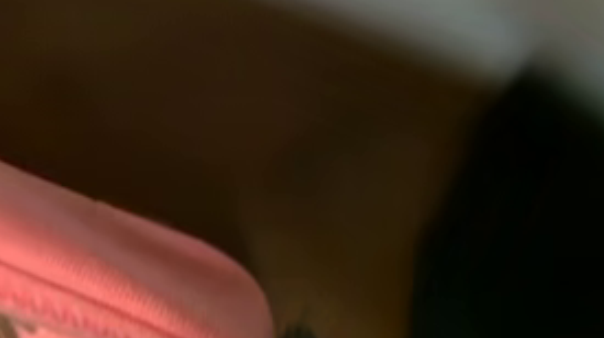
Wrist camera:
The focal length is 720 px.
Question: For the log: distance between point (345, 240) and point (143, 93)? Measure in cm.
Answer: Roughly 13.2 centimetres in a straight line.

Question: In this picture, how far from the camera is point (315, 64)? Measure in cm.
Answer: Point (315, 64) sits about 39.8 centimetres away.

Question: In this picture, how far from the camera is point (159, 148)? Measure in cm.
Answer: 36.8 centimetres.

